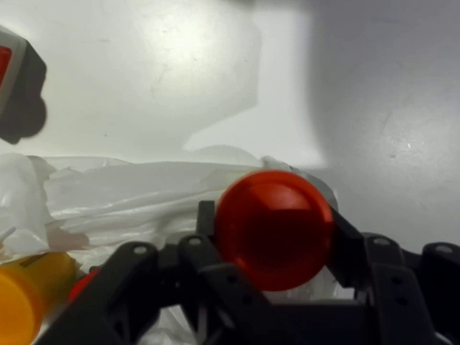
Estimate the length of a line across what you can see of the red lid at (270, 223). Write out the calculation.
Actual span ≈ 5.1 cm
Edges: (229, 188), (321, 267)
Apparent span = sqrt((321 - 229)^2 + (267 - 188)^2) = 121 px
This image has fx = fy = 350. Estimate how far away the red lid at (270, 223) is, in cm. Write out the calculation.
Distance from the camera = focal length * actual span / apparent span = 350 * 5.1 / 121 = 14.8 cm
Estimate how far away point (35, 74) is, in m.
0.215
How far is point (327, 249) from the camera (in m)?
0.148
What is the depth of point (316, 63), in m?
0.188
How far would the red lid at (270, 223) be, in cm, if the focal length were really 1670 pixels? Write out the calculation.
Distance from the camera = focal length * actual span / apparent span = 1670 * 5.1 / 121 = 70.4 cm
